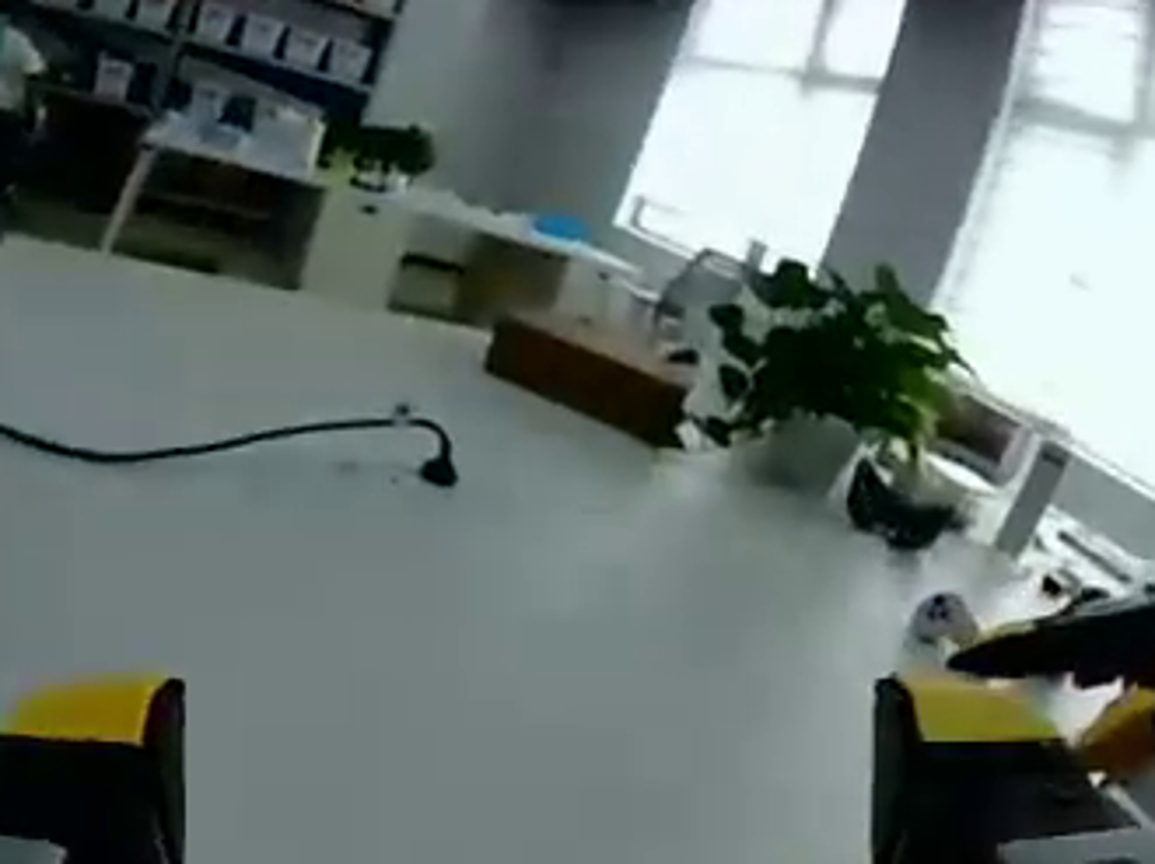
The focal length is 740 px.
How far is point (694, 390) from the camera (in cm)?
111.0
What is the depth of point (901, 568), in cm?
90.6
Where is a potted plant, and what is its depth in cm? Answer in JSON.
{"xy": [838, 369], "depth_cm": 107.9}
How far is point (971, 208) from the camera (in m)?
2.713
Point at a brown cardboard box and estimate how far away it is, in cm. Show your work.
Position in the image: (582, 369)
Edge pixels: (494, 329), (683, 412)
Size in the image = sqrt((683 - 494)^2 + (412 - 329)^2) = 206 px
True size ≈ 30.8 cm
Depth = focal length * true size / size in the image = 740 * 30.8 / 206 = 110.6 cm
